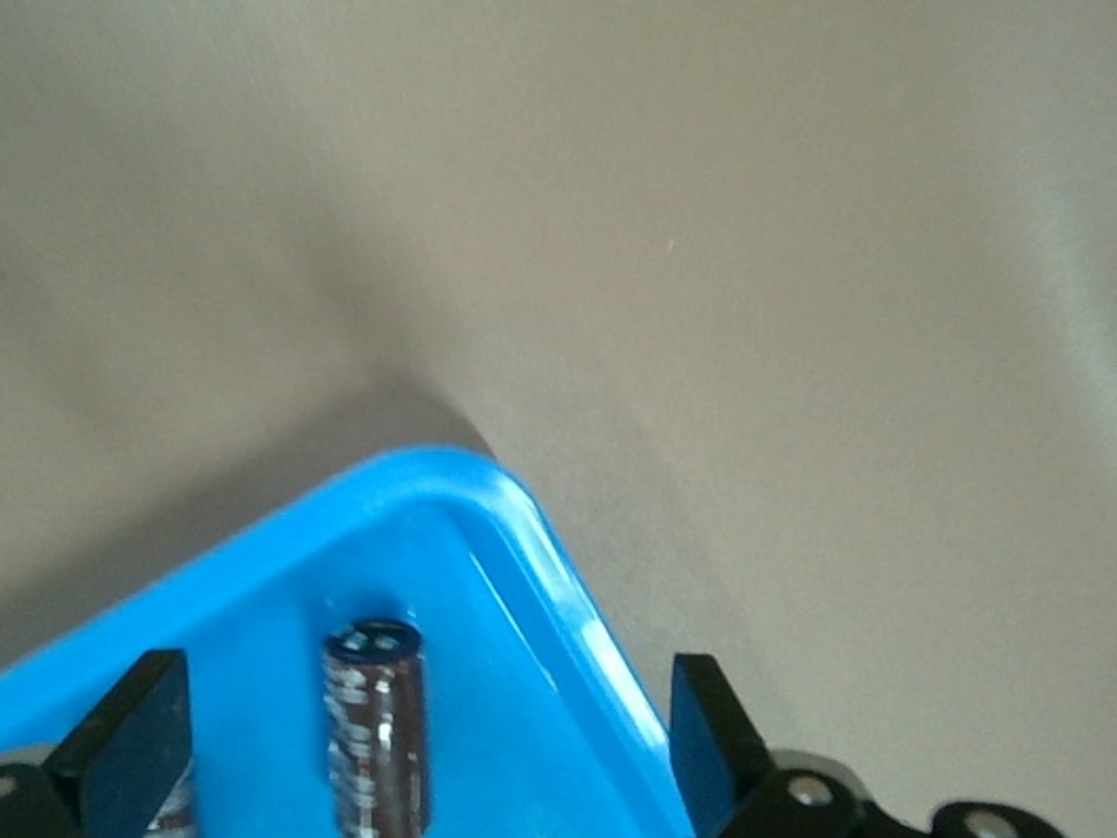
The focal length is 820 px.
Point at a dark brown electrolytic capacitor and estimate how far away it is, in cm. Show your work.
Position in the image: (374, 670)
Opposite edges: (332, 739), (425, 734)
Size in pixels = √((425 − 332)² + (739 − 734)²) = 93 px
Real size ≈ 2.8 cm
Distance = focal length × real size / size in pixels = 820 × 2.8 / 93 = 24.7 cm
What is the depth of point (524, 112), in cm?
23.8
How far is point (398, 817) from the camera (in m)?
0.249
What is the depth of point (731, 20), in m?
0.244
